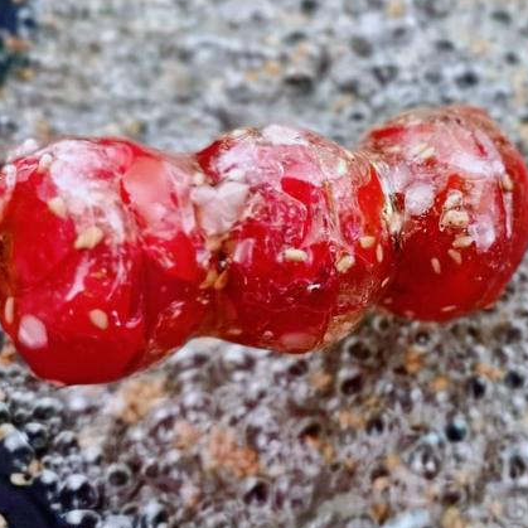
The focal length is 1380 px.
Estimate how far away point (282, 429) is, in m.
0.18
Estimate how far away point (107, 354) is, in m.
0.14
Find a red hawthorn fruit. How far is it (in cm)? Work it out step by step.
Pixel: (453, 209)
Edges: (447, 109), (458, 315)
Span in the image = sqrt((458 - 447)**2 + (315 - 109)**2) = 206 px
True span ~ 2.4 cm
Distance = focal length * true span / span in the image = 1380 * 2.4 / 206 = 16.1 cm
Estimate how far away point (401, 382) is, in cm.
18.3
